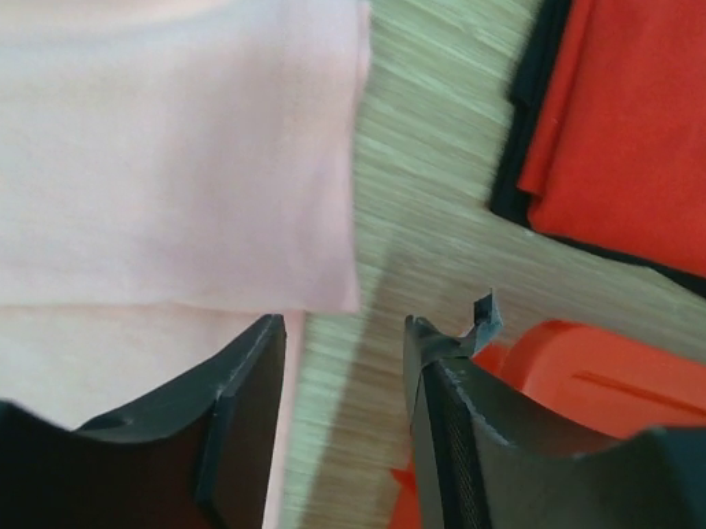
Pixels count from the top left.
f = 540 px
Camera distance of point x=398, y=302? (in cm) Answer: 21.9 cm
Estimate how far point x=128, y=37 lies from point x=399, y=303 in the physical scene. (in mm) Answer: 138 mm
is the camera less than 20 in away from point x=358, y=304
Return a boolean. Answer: true
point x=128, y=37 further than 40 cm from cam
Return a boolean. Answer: false
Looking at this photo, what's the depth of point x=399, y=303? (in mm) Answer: 219 mm
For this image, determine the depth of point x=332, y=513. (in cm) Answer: 21.6 cm
